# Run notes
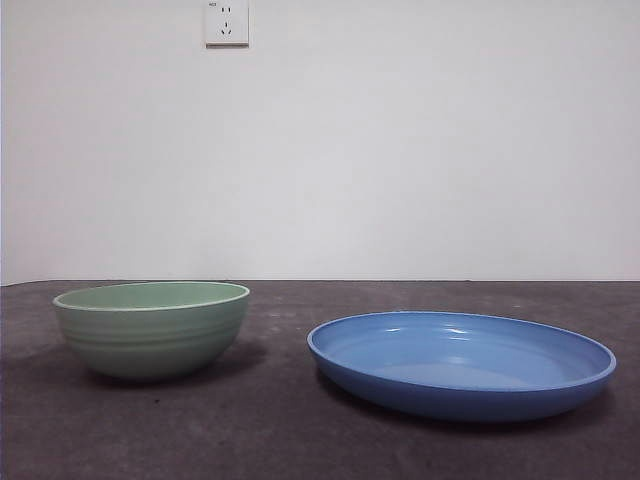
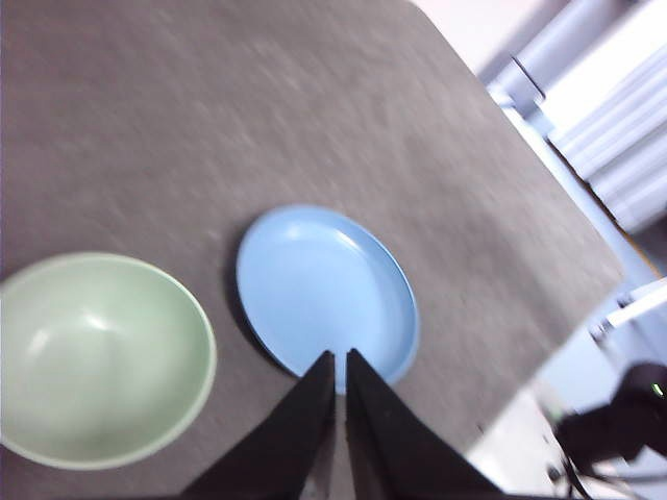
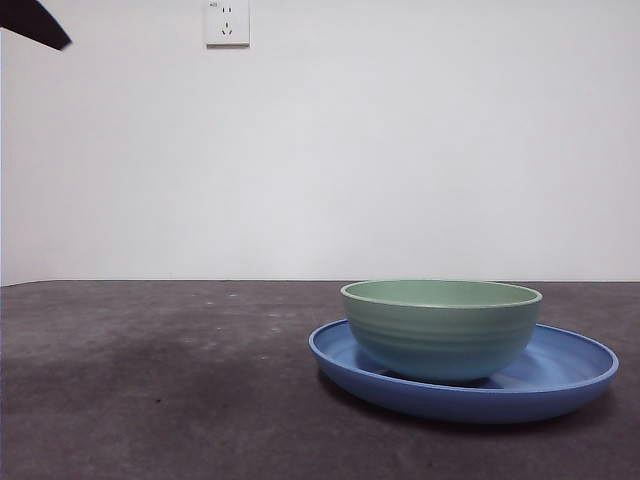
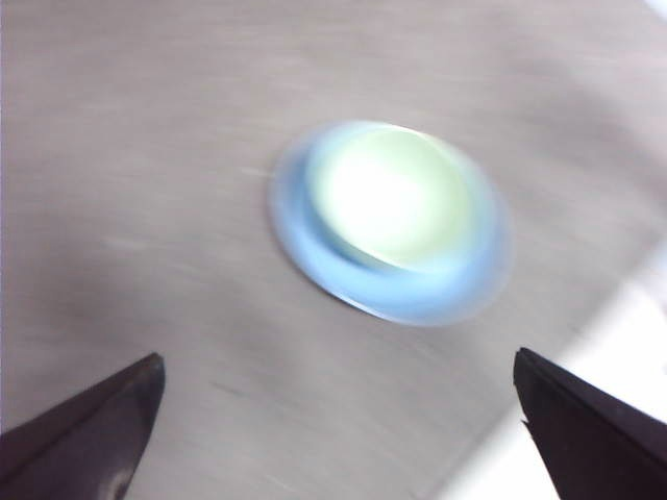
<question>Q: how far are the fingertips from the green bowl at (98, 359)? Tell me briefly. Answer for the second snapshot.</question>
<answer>approx 28 cm</answer>
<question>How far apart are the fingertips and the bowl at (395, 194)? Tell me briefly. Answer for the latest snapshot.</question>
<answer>Approximately 31 cm.</answer>
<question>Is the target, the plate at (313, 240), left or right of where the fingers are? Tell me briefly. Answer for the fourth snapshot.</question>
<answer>It's left for the plate at (313, 240).</answer>
